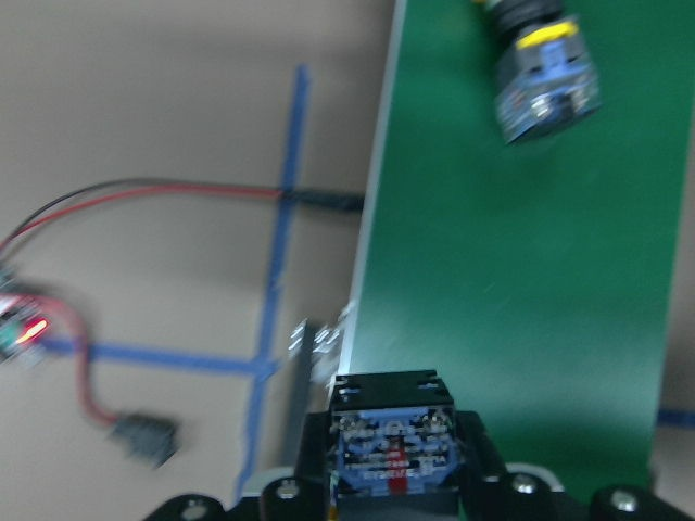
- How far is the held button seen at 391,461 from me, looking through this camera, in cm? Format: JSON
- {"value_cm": 14}
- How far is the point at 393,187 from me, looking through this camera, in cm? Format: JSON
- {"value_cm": 26}
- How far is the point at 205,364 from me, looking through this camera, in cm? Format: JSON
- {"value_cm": 34}
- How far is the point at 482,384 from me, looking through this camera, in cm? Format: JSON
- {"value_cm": 25}
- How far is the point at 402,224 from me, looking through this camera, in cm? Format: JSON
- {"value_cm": 26}
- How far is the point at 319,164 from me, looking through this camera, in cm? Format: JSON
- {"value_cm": 34}
